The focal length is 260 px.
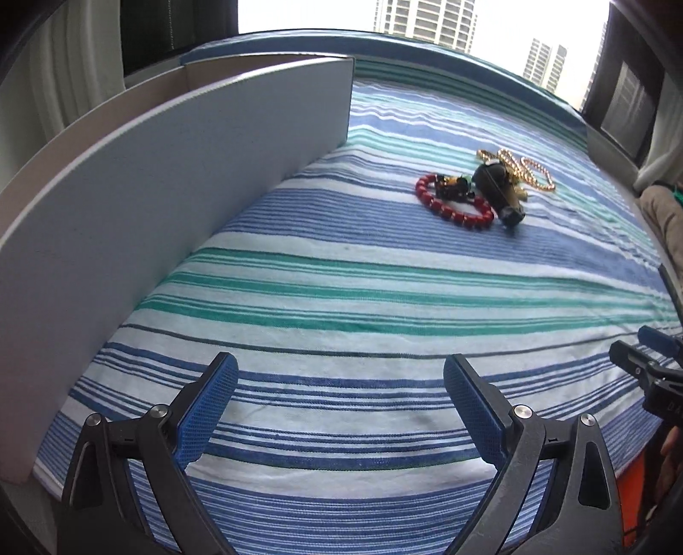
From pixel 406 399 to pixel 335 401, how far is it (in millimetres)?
35

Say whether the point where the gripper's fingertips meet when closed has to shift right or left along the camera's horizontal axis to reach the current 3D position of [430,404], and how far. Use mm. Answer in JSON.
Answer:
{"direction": "right", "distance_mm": 46}

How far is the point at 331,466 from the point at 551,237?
28.1 cm

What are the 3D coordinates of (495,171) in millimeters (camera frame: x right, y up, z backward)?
(153, 108, -208)

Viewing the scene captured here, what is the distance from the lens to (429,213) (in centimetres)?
20.2

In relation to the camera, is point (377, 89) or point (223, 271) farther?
point (377, 89)

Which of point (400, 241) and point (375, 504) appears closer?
point (375, 504)

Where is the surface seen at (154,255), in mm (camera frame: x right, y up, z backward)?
(-114, 17, -133)

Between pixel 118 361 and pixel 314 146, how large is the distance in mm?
231

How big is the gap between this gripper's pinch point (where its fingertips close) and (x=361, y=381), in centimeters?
2.0

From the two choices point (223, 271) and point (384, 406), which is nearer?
point (384, 406)

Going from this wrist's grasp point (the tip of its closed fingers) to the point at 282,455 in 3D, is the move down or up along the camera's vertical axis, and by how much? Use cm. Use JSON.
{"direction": "down", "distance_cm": 4.4}

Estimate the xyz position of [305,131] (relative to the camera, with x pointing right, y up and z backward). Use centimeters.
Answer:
(-2.9, 12.8, -19.6)

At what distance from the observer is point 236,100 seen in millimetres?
123

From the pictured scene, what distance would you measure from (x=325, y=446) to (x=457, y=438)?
6.7 cm

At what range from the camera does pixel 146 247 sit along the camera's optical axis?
12.4 centimetres

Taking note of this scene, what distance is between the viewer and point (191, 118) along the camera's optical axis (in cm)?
10.5

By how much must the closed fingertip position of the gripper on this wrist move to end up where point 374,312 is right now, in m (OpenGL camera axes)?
(0.020, 0.018, -0.016)

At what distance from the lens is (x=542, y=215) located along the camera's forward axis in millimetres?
225

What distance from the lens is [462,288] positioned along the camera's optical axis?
0.161m

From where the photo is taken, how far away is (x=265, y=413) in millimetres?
111

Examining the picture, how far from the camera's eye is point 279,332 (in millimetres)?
136

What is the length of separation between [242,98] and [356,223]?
118mm

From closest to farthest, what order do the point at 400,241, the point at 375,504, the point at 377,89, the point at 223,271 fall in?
the point at 375,504 < the point at 223,271 < the point at 400,241 < the point at 377,89

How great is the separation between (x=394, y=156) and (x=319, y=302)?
7.50 inches

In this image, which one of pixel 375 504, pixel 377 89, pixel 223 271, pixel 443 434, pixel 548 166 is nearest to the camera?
pixel 375 504

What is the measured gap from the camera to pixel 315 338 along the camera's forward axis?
5.34 inches
